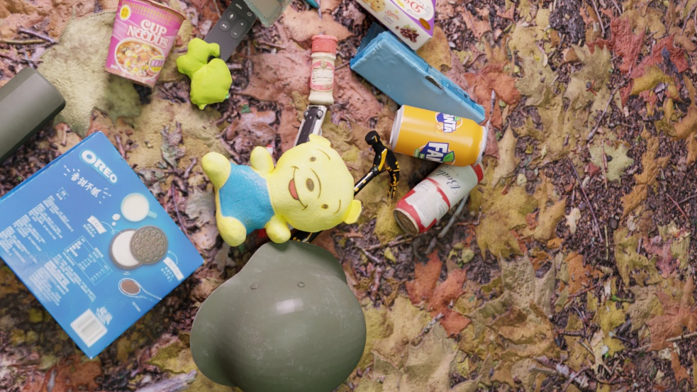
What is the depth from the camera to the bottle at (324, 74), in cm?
103.3
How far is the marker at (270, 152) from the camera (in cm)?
100.1
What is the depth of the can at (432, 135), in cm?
106.2
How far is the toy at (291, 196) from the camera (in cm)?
95.1
